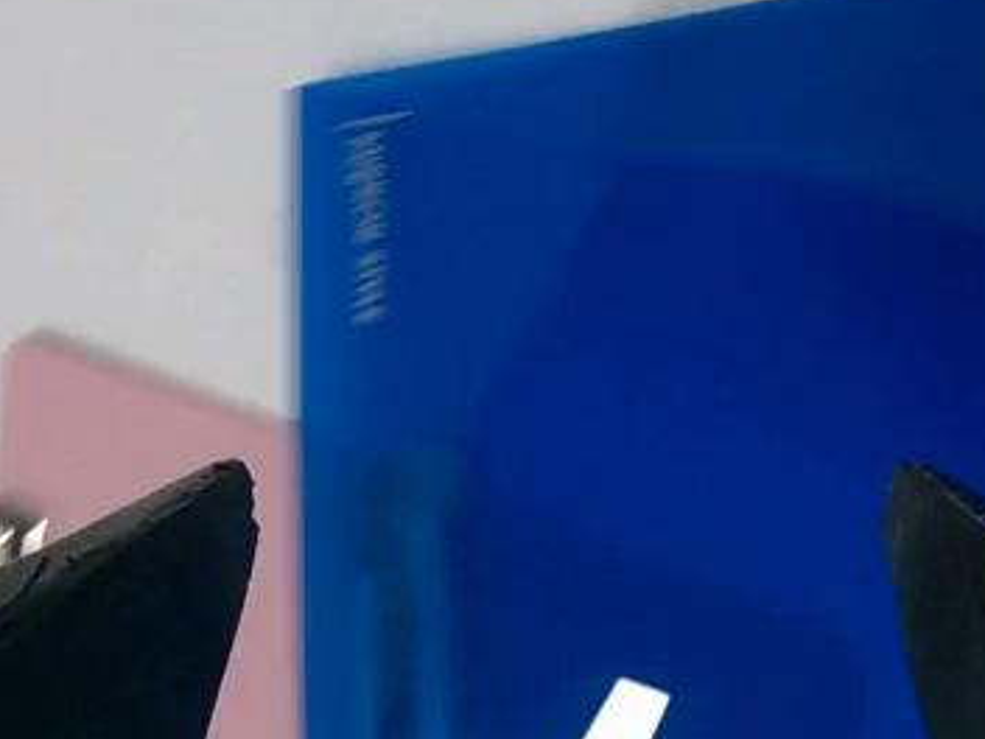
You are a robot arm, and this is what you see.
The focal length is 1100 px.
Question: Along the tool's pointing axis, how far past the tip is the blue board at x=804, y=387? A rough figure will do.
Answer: 7 cm

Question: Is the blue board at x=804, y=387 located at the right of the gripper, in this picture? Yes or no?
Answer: yes

